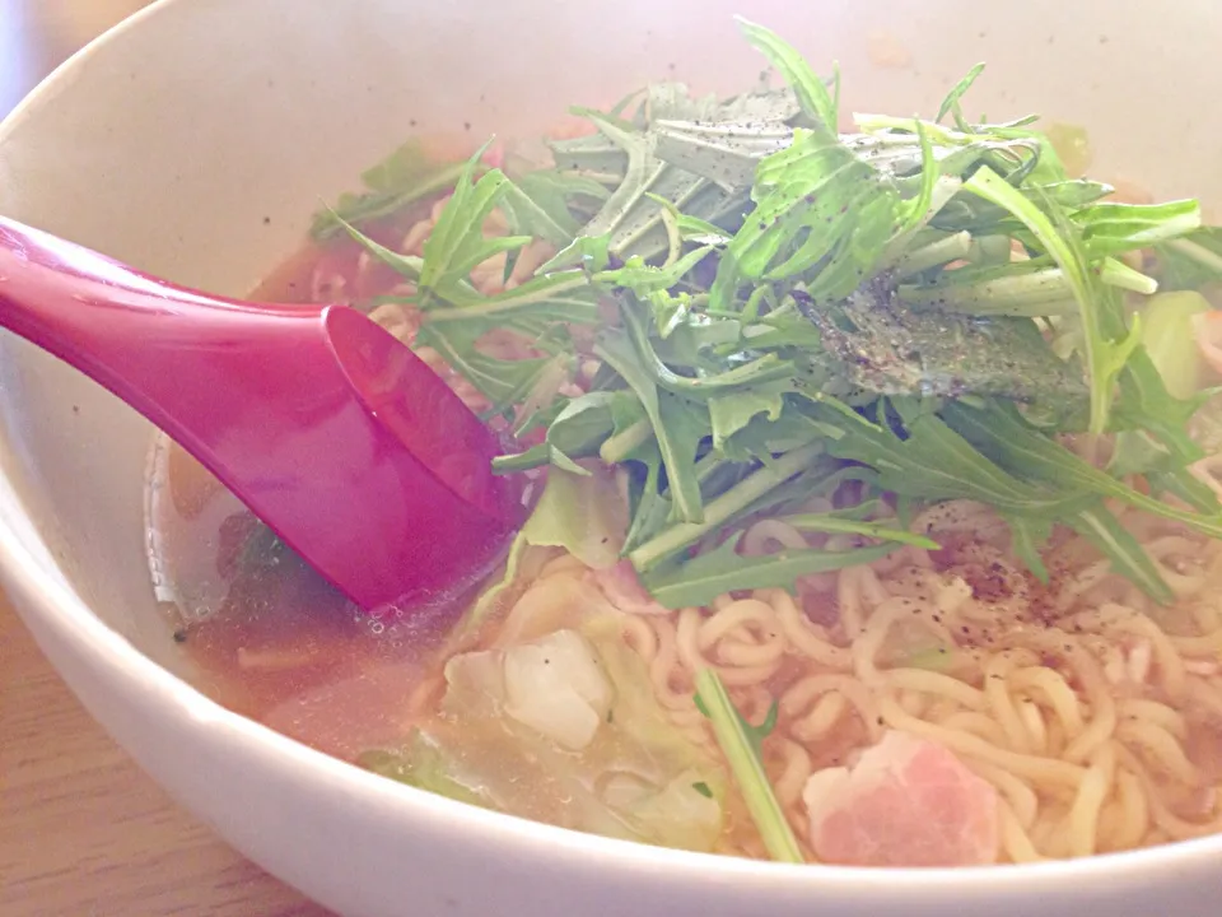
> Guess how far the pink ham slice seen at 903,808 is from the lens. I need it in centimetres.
22.7
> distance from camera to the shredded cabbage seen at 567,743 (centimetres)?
24.4
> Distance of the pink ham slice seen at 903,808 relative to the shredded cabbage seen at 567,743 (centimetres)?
5.2
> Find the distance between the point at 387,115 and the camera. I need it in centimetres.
33.8
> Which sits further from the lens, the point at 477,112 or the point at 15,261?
point at 477,112
